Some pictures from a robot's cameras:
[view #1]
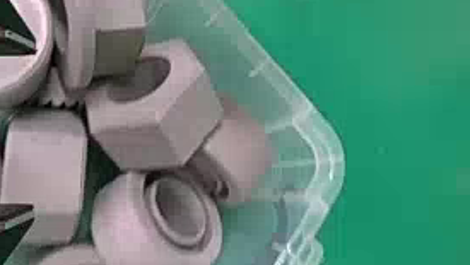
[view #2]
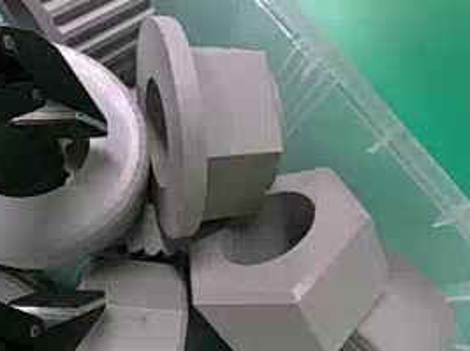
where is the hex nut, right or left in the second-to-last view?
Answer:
left
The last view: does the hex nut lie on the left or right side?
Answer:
right
